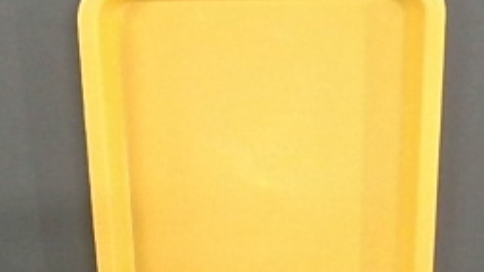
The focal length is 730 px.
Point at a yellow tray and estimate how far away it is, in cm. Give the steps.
Position in the image: (263, 101)
Endpoints: (91, 178), (435, 173)
Size in the image = sqrt((435 - 91)^2 + (178 - 173)^2) = 344 px
Physical size ≈ 26.5 cm
Depth = focal length * physical size / size in the image = 730 * 26.5 / 344 = 56.2 cm
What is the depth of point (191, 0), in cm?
54.9
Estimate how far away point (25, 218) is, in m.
0.597
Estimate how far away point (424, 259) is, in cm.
58.6
